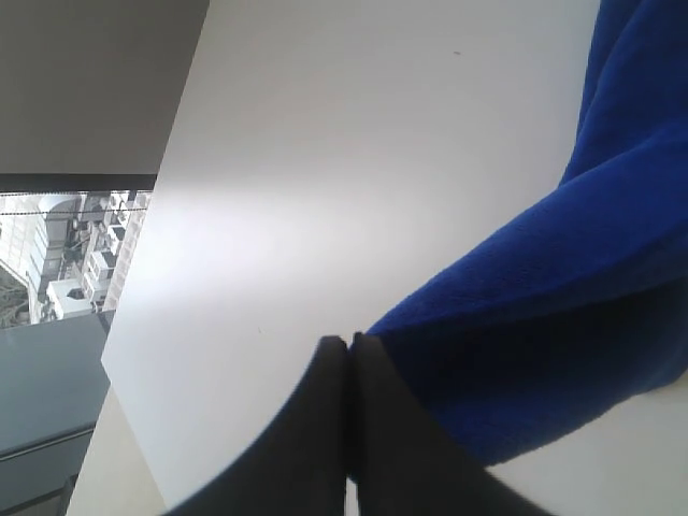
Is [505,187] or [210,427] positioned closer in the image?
[505,187]

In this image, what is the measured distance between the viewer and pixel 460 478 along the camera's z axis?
66mm

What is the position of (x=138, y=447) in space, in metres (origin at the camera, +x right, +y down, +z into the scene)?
(-0.315, 0.330, 0.824)

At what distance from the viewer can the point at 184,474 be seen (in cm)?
71.2

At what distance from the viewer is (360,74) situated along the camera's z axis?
1.519 ft

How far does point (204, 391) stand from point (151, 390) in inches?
6.11

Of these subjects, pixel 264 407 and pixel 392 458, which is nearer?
pixel 392 458

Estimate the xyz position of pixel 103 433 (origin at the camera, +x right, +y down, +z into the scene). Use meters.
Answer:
(-0.415, 0.348, 0.930)

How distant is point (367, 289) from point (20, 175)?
867 millimetres

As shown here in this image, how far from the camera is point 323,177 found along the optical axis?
50.1cm

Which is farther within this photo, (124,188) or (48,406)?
(48,406)

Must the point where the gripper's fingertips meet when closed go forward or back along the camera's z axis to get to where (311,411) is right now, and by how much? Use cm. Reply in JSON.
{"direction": "back", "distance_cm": 3.5}

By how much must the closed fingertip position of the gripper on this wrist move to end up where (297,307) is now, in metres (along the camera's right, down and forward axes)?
(-0.047, 0.043, 0.413)

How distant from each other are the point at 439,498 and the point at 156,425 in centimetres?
79.4

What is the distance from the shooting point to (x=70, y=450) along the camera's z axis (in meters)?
2.36

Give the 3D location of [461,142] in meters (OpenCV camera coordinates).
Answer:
(0.089, -0.068, 0.393)

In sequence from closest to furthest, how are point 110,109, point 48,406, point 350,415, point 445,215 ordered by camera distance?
point 350,415, point 445,215, point 110,109, point 48,406

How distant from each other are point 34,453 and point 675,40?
2697 mm

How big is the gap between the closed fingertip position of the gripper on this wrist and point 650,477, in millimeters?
279

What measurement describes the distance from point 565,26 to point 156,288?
0.62m

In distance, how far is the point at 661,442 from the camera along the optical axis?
0.996ft

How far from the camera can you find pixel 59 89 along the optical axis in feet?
3.09

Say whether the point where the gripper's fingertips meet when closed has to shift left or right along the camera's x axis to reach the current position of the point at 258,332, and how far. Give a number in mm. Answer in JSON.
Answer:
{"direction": "left", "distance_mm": 94}

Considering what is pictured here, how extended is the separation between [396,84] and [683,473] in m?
0.33

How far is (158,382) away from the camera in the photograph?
75.8cm

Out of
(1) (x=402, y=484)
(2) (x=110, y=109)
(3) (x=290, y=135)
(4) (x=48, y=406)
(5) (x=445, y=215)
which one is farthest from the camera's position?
(4) (x=48, y=406)

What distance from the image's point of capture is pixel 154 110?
1.08 meters
